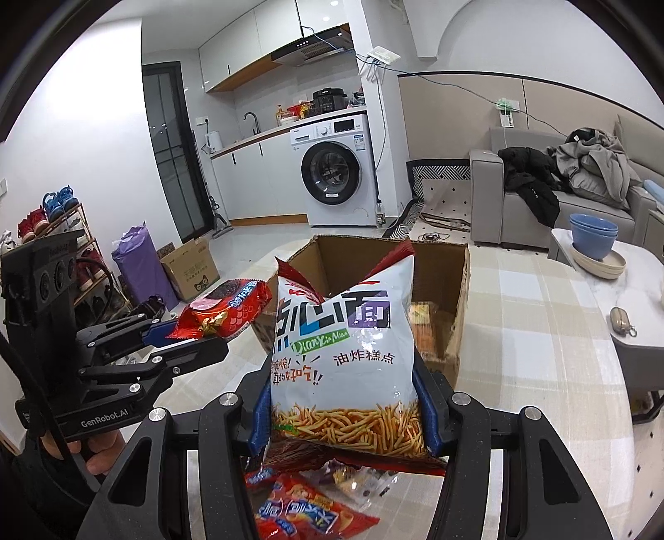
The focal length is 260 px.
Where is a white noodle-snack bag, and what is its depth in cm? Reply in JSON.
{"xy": [342, 389], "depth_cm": 7.6}
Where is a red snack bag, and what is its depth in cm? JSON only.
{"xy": [227, 310], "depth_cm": 16.2}
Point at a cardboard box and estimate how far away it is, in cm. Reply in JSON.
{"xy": [190, 267], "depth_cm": 137.6}
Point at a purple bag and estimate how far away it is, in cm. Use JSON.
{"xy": [135, 256], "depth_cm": 103.5}
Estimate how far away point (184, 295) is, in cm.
136.8
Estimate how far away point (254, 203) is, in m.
2.343
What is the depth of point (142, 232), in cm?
107.9
